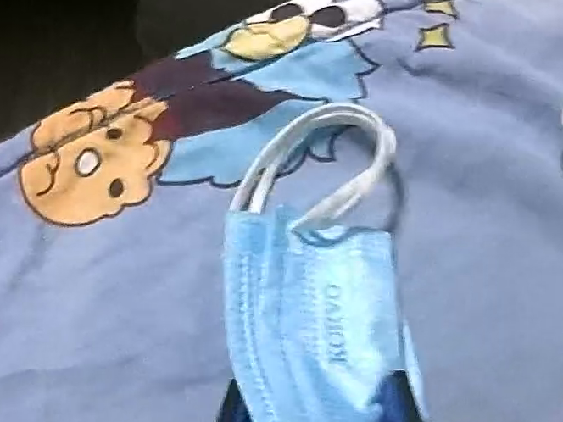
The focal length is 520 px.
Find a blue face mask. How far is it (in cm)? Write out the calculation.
Pixel: (318, 334)
Opposite edges: (225, 319), (397, 302)
Size in the image = √((397 − 225)² + (319 − 302)²) = 173 px
Physical size ≈ 4.4 cm
Depth = focal length × physical size ÷ size in the image = 520 × 4.4 ÷ 173 = 13.2 cm
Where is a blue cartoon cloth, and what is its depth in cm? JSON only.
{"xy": [12, 346], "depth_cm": 13.7}
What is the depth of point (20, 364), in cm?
13.6
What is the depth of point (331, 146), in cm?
16.4
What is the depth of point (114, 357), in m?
0.14
